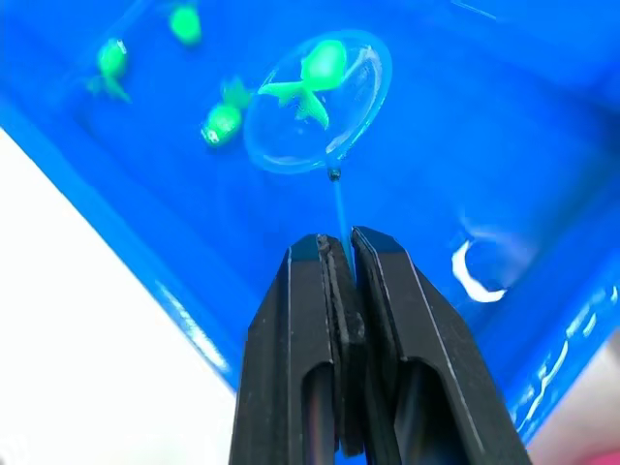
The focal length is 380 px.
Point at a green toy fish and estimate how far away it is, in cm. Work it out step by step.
Position in the image: (223, 123)
Edges: (212, 145), (242, 84)
Apparent size = √((242 - 212)² + (145 - 84)²) = 68 px
Actual size ≈ 3.8 cm
Depth = focal length × actual size / apparent size = 380 × 3.8 / 68 = 21.2 cm
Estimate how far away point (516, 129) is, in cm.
17.9
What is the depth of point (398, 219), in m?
0.177
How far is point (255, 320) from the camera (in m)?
0.064
